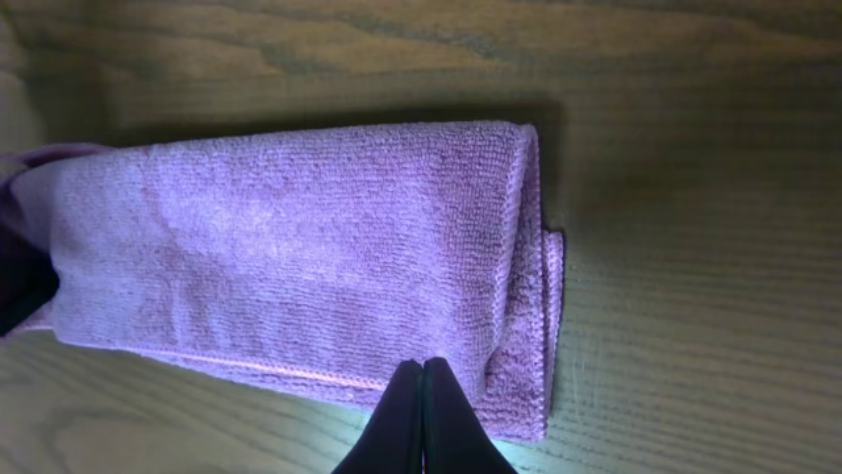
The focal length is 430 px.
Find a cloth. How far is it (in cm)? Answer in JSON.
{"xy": [291, 258], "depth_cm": 16.7}
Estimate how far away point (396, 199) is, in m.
0.14
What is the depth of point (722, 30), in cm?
12.6
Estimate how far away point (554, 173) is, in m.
0.15
